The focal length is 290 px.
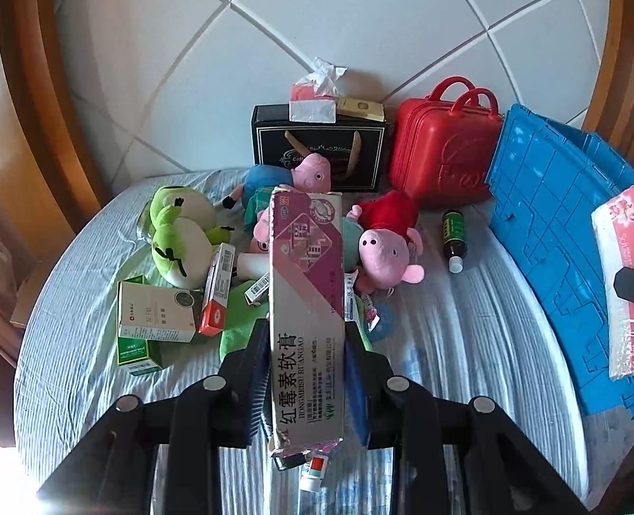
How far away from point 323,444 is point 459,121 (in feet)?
1.878

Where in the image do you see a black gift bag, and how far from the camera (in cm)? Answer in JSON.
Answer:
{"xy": [319, 145], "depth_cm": 56.3}

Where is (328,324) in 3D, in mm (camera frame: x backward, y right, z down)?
(-104, 4, 24)

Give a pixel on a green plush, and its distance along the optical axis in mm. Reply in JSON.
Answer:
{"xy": [180, 232], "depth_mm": 414}

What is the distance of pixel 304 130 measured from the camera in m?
0.535

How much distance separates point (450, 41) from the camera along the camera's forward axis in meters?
0.488

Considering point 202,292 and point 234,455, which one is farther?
point 202,292

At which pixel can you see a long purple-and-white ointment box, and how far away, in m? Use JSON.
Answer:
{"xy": [307, 294], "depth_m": 0.103}

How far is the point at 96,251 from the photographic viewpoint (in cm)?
51.6

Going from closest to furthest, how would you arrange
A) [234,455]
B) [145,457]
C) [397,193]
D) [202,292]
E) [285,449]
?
[145,457], [285,449], [234,455], [202,292], [397,193]

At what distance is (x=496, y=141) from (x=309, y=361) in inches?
25.19

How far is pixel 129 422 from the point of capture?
0.185 ft

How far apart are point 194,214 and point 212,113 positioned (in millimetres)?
305

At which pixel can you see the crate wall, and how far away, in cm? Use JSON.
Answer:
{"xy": [546, 218], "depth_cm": 38.9}

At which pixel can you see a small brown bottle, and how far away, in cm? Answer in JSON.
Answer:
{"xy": [454, 238], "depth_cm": 51.5}

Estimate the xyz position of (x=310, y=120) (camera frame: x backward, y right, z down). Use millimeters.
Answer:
(-500, -9, -254)

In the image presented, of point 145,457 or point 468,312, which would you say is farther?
point 468,312

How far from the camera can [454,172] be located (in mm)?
546

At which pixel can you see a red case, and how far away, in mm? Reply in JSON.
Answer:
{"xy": [442, 147], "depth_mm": 490}

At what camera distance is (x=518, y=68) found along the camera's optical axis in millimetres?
512

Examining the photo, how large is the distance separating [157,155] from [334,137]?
1.587 feet

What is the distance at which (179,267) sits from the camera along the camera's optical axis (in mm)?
390

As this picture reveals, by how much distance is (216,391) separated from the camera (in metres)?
0.073
